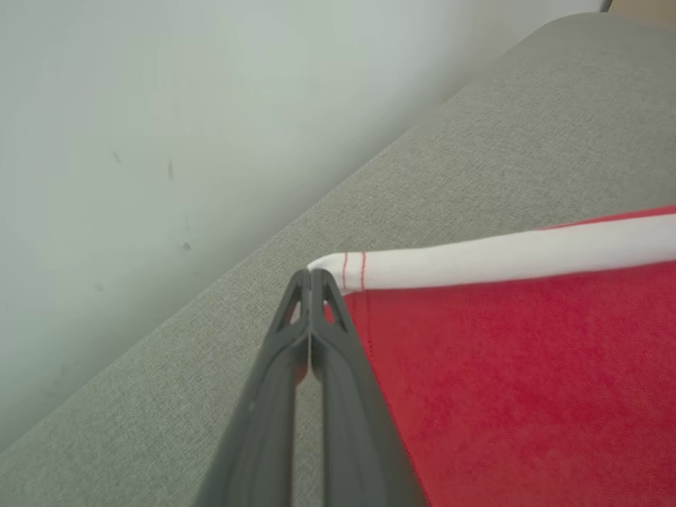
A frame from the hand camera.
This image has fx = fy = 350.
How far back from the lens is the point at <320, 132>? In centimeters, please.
Looks like 37.4 centimeters.
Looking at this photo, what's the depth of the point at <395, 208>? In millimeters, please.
245 millimeters or so.
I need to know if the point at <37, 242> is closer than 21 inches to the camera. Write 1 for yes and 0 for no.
1
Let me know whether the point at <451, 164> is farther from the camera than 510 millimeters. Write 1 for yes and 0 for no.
0
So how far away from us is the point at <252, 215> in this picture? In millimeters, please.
370 millimeters.
